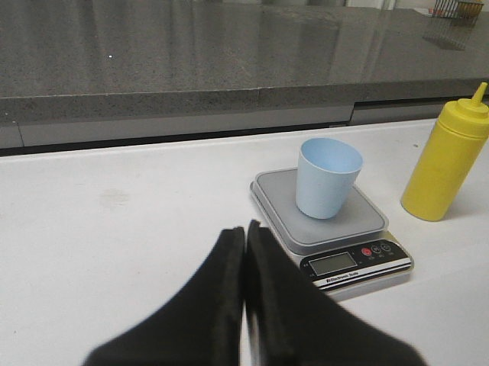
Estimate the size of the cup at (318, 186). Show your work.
Physical size ≈ 10.1 cm
Opposite edges: (307, 215), (337, 140)
Apparent size = √((337 − 307)² + (215 − 140)²) = 81 px
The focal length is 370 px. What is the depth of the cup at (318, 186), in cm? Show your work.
Distance = focal length × physical size / apparent size = 370 × 10.1 / 81 = 46.1 cm
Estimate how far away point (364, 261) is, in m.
0.442
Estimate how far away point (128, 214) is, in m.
0.496
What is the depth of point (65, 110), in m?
0.552
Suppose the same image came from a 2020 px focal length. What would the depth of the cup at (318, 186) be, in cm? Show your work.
Distance = focal length × physical size / apparent size = 2020 × 10.1 / 81 = 251.9 cm
